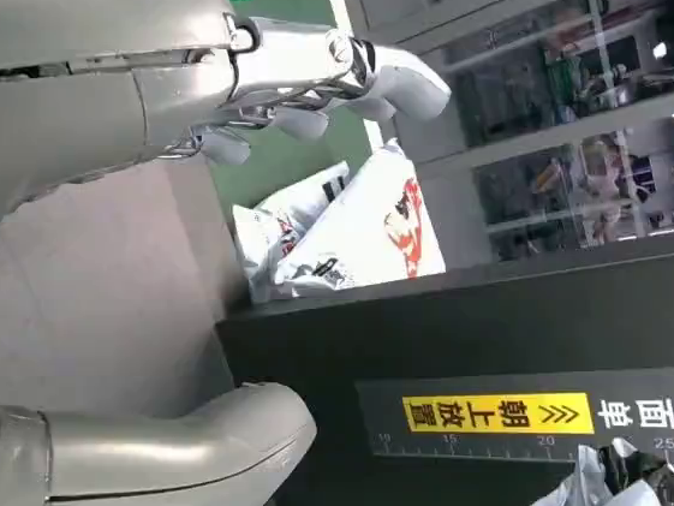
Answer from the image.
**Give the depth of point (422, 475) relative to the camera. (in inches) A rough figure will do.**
Looks like 12 in.

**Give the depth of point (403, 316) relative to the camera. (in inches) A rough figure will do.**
Looks like 11 in.

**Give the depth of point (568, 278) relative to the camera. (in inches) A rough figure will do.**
Looks like 9 in.

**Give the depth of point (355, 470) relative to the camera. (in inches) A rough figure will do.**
Looks like 12 in.

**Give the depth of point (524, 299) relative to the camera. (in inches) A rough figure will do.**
Looks like 10 in.

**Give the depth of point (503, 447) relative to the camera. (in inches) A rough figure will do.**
Looks like 10 in.

